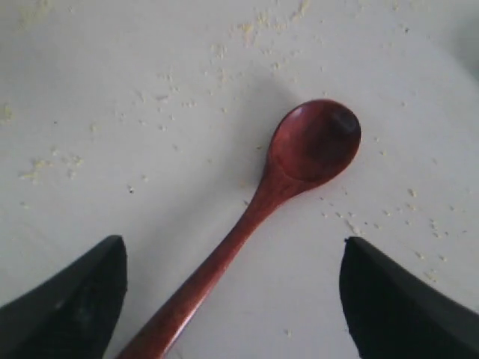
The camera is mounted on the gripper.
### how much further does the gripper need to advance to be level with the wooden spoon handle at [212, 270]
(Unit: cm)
Roughly 3.7 cm ahead of the tips.

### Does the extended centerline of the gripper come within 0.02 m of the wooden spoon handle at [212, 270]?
no

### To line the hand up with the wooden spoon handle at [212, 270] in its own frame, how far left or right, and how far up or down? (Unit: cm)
It's 1.0 cm left and 3.1 cm down in the gripper's frame.

